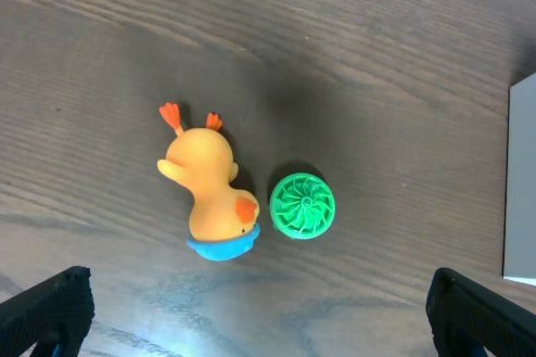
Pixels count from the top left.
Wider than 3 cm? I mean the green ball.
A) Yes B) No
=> A
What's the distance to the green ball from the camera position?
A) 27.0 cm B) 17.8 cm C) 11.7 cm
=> A
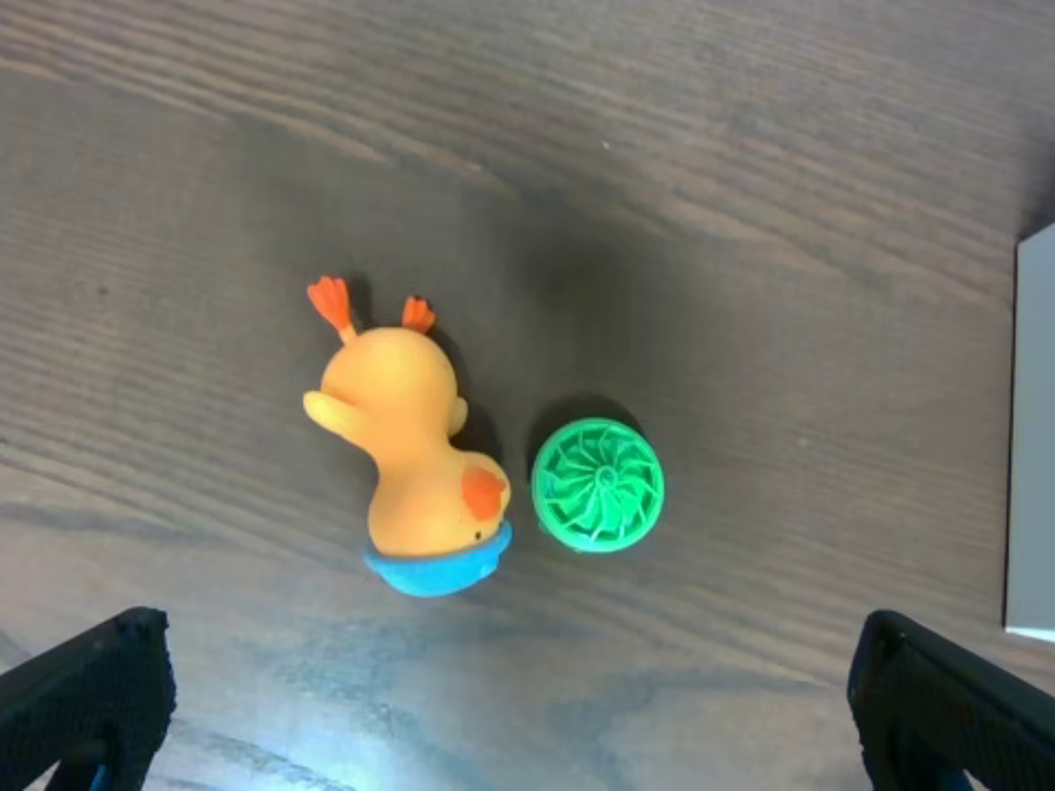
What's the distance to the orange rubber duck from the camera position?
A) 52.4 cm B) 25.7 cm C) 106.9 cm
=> B
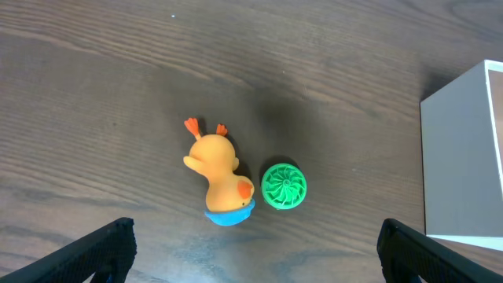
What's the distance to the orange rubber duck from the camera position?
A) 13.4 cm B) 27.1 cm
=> B
